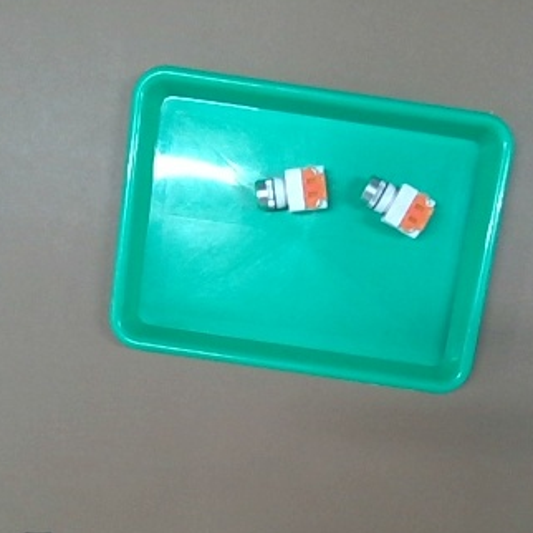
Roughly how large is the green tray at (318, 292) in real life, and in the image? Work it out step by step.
Real size: about 33.3 cm
Edges: (124, 203), (491, 257)
Size in the image = sqrt((491 - 124)^2 + (257 - 203)^2) = 371 px
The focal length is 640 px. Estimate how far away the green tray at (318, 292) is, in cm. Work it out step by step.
Distance from the camera = focal length * real size / size in the image = 640 * 33.3 / 371 = 57.4 cm
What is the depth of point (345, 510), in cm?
64.2
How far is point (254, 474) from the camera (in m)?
0.637
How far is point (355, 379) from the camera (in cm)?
59.7
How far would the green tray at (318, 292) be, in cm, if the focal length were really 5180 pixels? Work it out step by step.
Distance from the camera = focal length * real size / size in the image = 5180 * 33.3 / 371 = 464.9 cm
